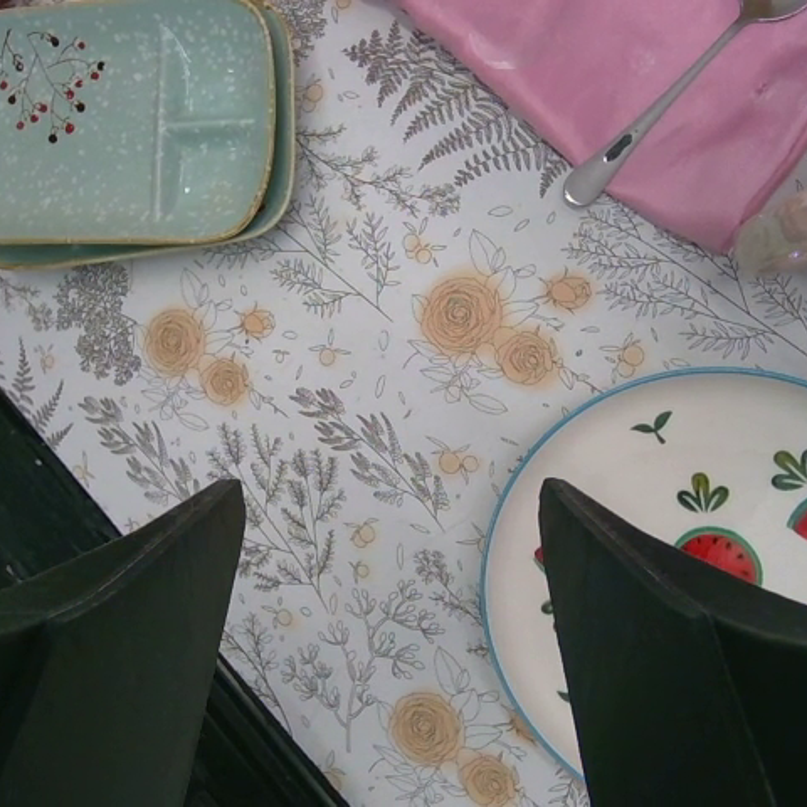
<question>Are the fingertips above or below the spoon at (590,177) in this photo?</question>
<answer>In the photo, the fingertips are below the spoon at (590,177).</answer>
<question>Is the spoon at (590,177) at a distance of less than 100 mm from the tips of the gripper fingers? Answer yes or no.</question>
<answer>No.</answer>
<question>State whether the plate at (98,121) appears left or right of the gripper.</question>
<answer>Left, I think.</answer>
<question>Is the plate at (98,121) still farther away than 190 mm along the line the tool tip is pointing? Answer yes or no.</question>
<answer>Yes.</answer>
